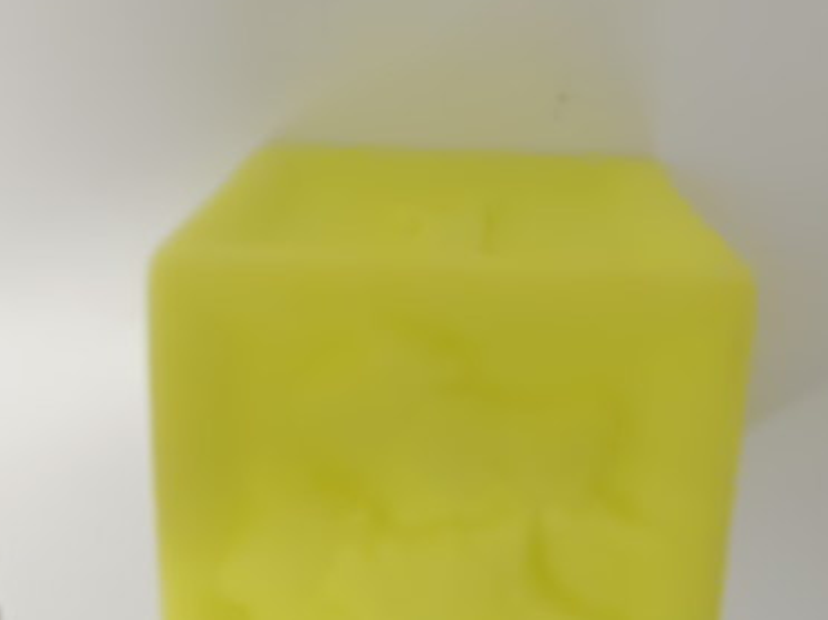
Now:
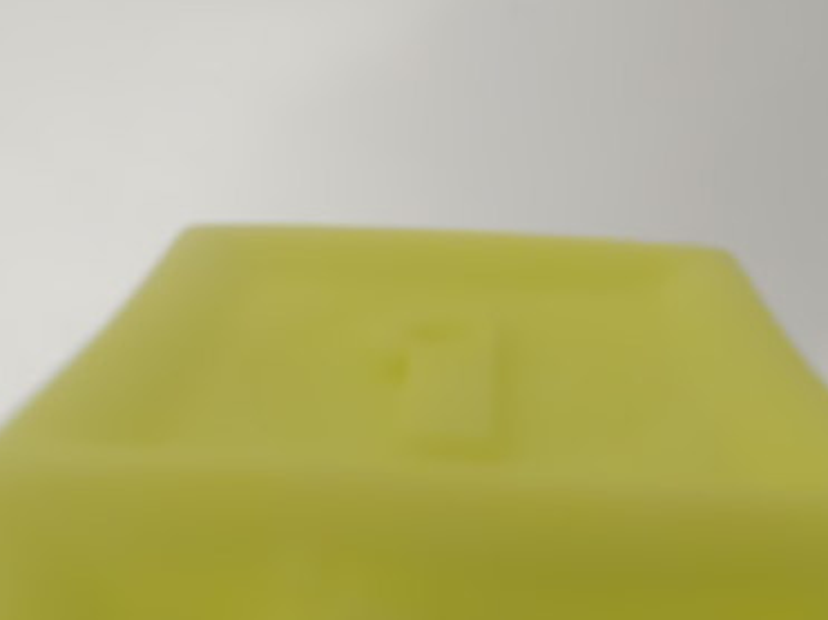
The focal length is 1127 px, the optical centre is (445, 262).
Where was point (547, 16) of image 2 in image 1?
[642, 121]
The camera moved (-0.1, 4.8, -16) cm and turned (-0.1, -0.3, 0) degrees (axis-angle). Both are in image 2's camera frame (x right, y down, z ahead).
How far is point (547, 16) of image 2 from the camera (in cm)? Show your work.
Match in image 1: (642, 121)
Lens distortion: small
Corrected for the turn = (642, 121) rotated by (0.1, 0.3, 0) degrees = (648, 119)
Shift in y = 119 - 16 = 103 px
Pixels from centre = 119 - 262 = -143 px
Depth = (focal length * move down - pixels from centre * move ahead) / shift = (1127 * 4.8 - (-143) * (-16)) / 103 = (5409.6 - 2288) / 103 = 3121.6 / 103 = 30.3 cm
